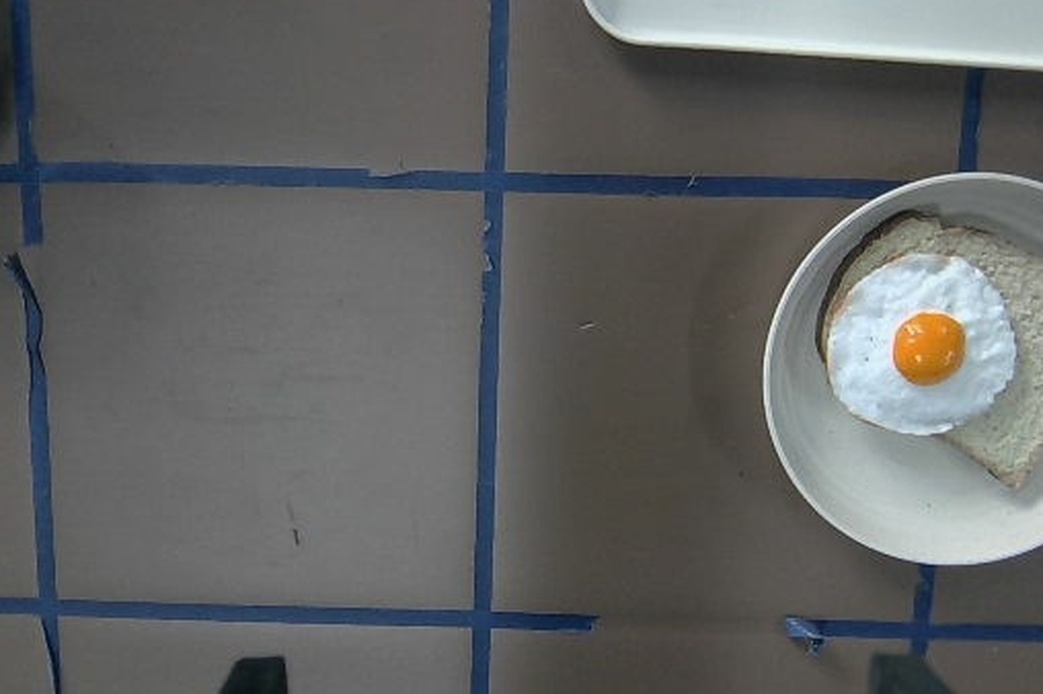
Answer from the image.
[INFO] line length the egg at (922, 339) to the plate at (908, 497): 95 mm
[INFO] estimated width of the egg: 92 mm
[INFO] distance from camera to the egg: 465 mm
